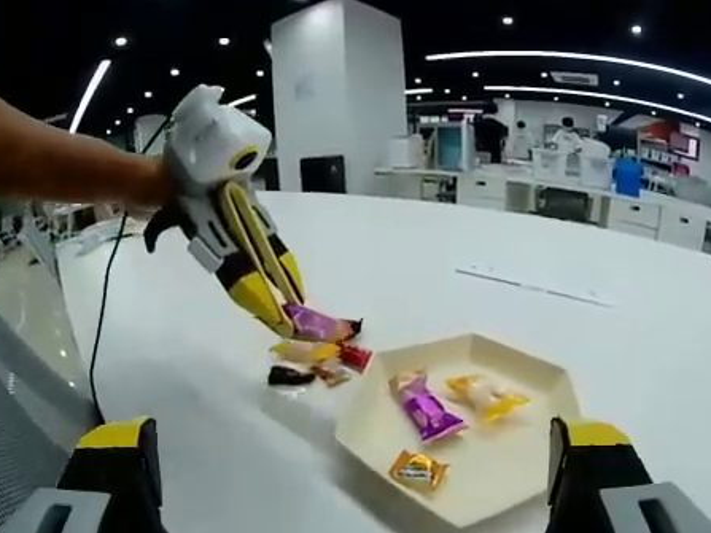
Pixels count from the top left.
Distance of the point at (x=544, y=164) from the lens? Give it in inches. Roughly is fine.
It's 81 inches away.
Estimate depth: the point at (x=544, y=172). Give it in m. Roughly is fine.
Maybe 2.07 metres.
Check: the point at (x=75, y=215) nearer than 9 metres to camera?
yes
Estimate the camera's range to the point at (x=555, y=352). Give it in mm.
Its depth is about 344 millimetres.
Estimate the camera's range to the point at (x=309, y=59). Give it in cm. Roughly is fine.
It's about 286 centimetres away.
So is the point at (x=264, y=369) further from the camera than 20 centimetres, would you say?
yes
